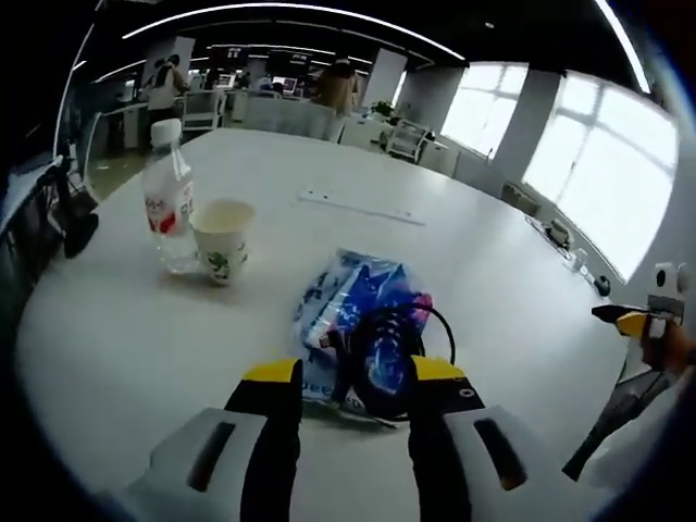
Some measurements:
<question>nearer the camera? the spot at pixel (361, 431) or the spot at pixel (494, 138)</question>
<answer>The spot at pixel (361, 431), by the look of it.</answer>
<question>What's the depth of the spot at pixel (298, 353) in this frame?</question>
<answer>The camera is 193mm from the spot at pixel (298, 353).</answer>
<question>what is distance of the spot at pixel (360, 437) to the camera</question>
<answer>Around 154mm.</answer>
<question>Using depth, how far is the spot at pixel (257, 239) from the spot at pixel (494, 138)?</question>
<answer>It comes to 3580mm.</answer>
<question>Checking: how far is the spot at pixel (408, 124) from the spot at pixel (360, 437)?</question>
<answer>My estimate is 3429mm.</answer>
